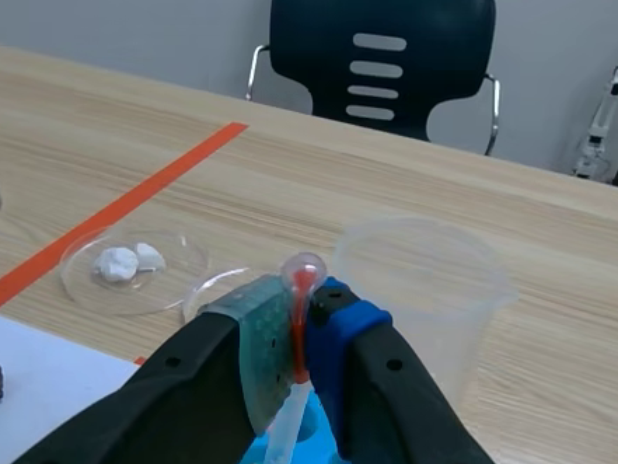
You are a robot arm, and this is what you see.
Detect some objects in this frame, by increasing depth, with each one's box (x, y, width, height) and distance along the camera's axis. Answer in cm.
- clear plastic cup: [331, 217, 186, 187]; 26.0 cm
- white chunk: [94, 247, 45, 36]; 34.2 cm
- clear petri dish: [60, 228, 149, 87]; 34.8 cm
- white chunk: [135, 243, 32, 28]; 35.3 cm
- clear petri dish: [181, 266, 88, 58]; 35.4 cm

